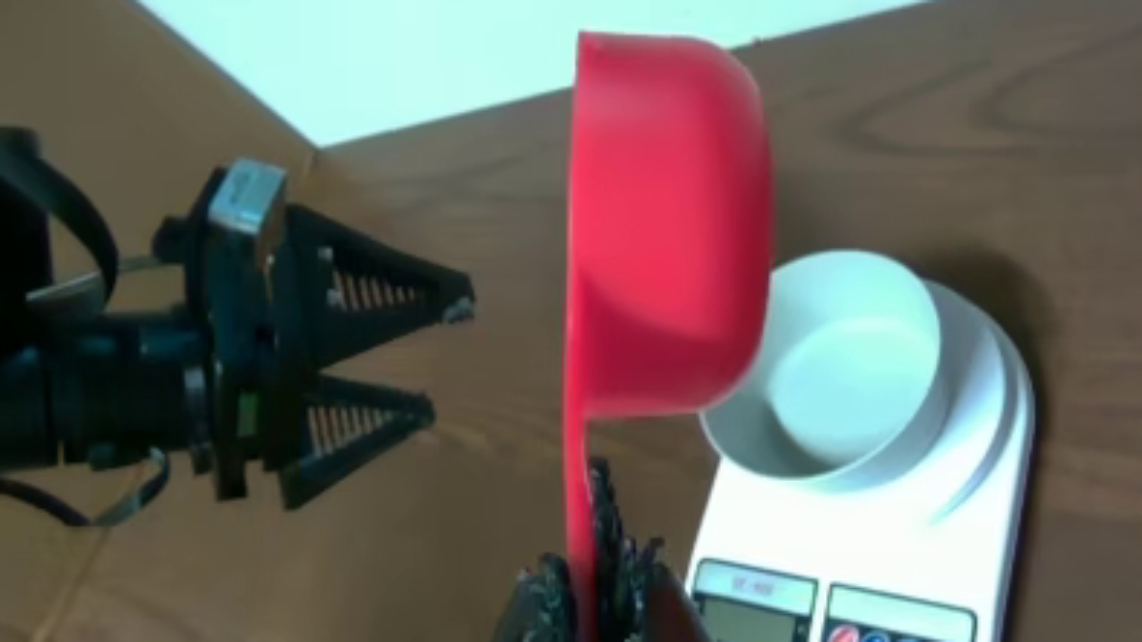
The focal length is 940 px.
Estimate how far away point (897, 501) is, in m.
0.420
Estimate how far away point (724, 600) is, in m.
0.467
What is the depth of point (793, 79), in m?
0.670
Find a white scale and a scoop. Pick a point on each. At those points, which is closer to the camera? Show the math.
White scale: pixel (845, 582), depth: about 43.2 cm
Scoop: pixel (672, 148), depth: about 10.2 cm
Depths: 10.2 < 43.2
Closer to the camera: scoop
